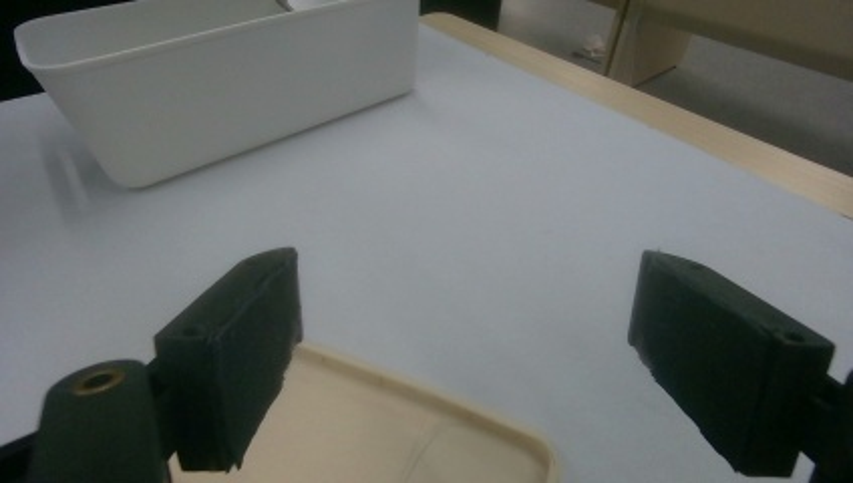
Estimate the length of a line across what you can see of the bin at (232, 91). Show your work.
Physical size ≈ 25.4 cm
Edge pixels: (60, 107), (414, 44)
Apparent size = √((414 - 60)² + (107 - 44)²) = 360 px
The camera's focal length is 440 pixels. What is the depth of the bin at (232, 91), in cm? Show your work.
Distance from the camera = focal length · physical size / apparent size = 440 · 25.4 / 360 = 31.0 cm
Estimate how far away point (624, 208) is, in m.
0.297
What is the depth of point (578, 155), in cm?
34.0
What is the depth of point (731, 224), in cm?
28.2
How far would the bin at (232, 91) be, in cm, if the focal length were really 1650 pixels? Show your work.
Distance from the camera = focal length · physical size / apparent size = 1650 · 25.4 / 360 = 116.4 cm
